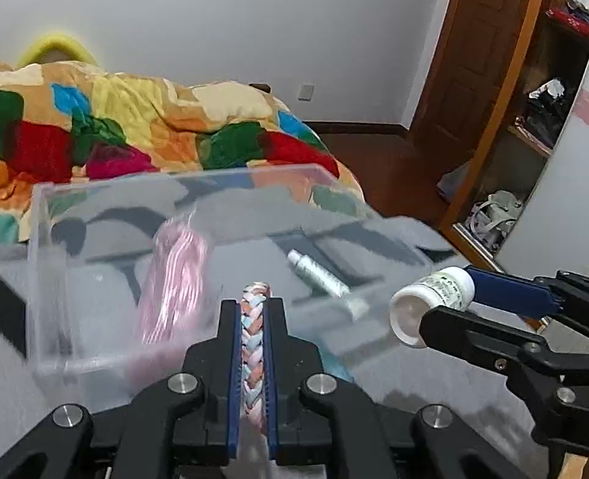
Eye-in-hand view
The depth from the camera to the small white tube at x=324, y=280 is 0.311 meters.
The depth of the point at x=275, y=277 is 0.321 meters.
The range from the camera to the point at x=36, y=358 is 0.126 meters.
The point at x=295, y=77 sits 1.889 meters from the camera.
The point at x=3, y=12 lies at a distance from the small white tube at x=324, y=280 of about 1.611 meters.
